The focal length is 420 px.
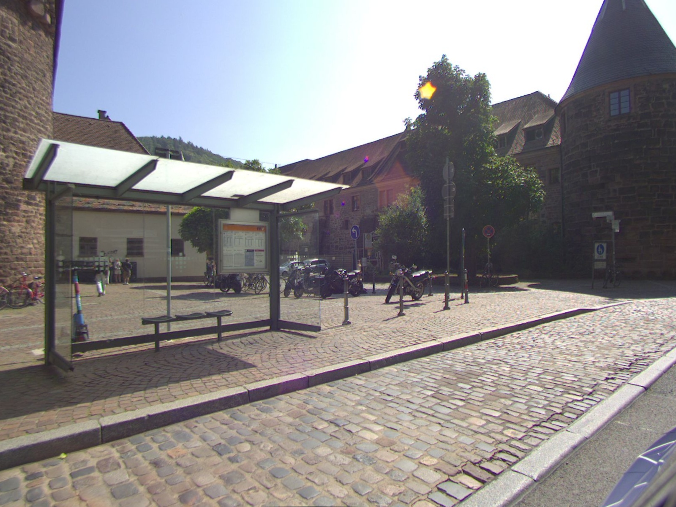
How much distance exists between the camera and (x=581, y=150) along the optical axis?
91.9 ft

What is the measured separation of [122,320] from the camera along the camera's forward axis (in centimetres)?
942

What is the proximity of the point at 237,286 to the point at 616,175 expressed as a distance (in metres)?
23.4

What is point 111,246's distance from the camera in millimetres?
27846

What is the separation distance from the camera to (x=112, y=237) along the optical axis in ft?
91.4

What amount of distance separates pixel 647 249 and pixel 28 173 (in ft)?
98.4

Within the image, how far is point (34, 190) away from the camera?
527 centimetres

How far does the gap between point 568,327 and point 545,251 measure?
2112 centimetres

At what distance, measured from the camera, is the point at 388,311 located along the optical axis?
966 cm

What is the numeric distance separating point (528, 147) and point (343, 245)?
2218 cm

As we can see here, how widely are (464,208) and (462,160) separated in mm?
2468

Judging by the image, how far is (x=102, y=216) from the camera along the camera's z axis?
27547 mm

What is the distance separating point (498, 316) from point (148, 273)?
2640 cm

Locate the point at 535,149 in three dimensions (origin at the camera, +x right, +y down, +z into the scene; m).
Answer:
(14.93, -7.60, 32.68)

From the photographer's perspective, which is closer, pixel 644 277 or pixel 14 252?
pixel 14 252

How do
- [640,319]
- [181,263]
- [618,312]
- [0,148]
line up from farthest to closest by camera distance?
[0,148], [618,312], [640,319], [181,263]

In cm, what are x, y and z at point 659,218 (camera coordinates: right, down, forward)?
(1856, -198, 2534)

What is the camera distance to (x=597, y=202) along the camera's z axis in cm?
2716

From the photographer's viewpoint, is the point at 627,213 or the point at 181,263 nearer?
the point at 181,263

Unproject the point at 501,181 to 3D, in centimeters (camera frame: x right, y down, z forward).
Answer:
(830, -353, 2179)

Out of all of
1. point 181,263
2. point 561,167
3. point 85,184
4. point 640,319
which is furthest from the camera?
point 561,167

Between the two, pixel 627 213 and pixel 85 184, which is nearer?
pixel 85 184

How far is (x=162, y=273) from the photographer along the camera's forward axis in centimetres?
2984
